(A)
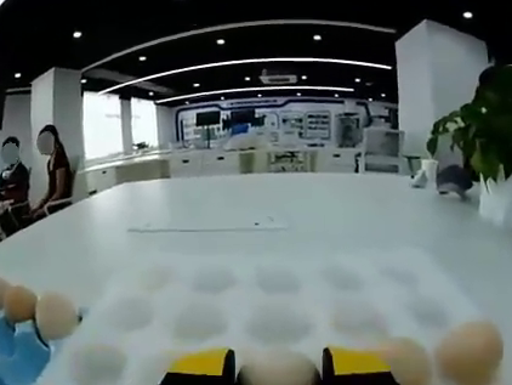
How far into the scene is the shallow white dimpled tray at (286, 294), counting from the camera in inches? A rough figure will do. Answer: roughly 7 in
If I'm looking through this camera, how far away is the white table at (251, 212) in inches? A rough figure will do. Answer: roughly 20 in
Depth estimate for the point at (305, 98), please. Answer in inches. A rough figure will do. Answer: roughly 234 in
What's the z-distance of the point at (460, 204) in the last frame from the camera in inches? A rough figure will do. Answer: roughly 20 in
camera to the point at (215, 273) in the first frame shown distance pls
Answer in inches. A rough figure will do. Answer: roughly 9 in
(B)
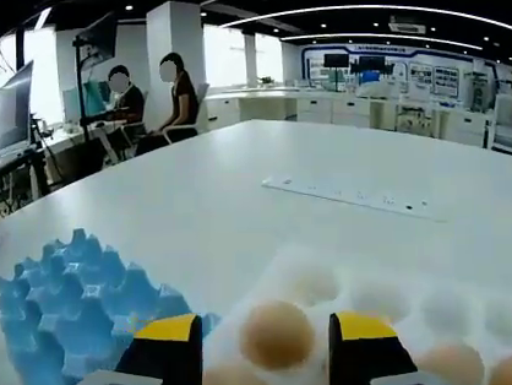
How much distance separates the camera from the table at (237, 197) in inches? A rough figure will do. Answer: roughly 16 in
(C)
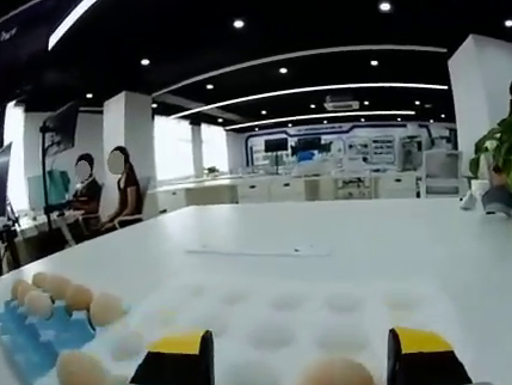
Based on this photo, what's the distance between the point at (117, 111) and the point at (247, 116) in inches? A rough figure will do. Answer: roughly 126 in
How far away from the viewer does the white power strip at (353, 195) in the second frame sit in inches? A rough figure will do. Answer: roughly 15 in
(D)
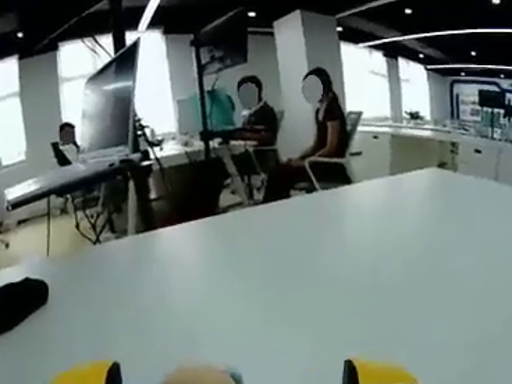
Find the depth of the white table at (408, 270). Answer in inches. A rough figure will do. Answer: roughly 11 in
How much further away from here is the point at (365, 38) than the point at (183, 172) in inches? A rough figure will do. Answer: roughly 119 in
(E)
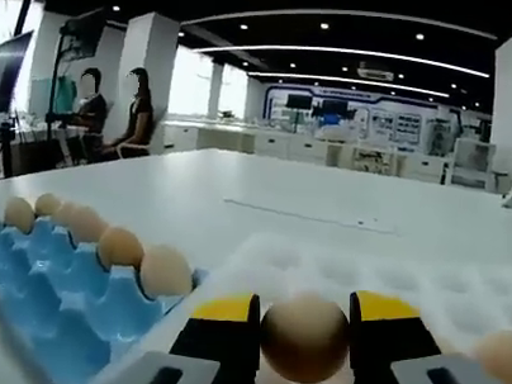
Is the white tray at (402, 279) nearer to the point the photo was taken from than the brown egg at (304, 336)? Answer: no
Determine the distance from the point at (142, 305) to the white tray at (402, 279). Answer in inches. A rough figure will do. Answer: roughly 8 in
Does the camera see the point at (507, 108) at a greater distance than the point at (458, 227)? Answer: yes
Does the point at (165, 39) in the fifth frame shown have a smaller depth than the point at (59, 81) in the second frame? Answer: no
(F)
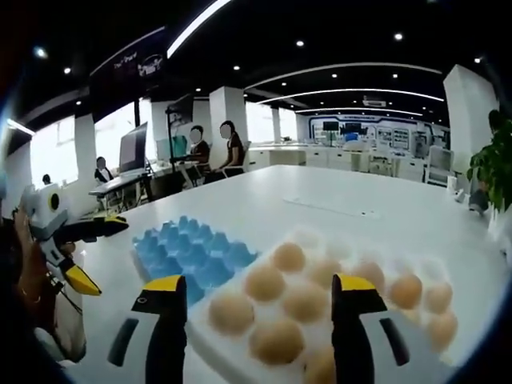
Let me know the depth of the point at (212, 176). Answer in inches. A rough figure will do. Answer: roughly 94 in
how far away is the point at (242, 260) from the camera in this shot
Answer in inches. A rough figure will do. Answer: roughly 9 in
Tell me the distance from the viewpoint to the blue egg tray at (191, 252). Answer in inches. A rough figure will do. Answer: roughly 10 in
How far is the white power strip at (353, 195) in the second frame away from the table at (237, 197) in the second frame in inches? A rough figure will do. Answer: roughly 7 in
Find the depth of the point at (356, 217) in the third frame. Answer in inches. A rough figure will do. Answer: roughly 26 in
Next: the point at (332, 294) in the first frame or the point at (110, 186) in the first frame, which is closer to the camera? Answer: the point at (332, 294) in the first frame
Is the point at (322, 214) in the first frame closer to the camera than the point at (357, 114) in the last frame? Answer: yes
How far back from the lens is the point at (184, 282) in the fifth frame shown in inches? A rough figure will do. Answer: roughly 7 in
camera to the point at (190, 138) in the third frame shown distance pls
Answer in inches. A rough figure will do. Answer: roughly 265 in
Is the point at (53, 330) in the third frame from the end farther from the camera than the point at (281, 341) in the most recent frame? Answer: yes
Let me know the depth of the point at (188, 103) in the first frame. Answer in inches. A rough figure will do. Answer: roughly 252 in
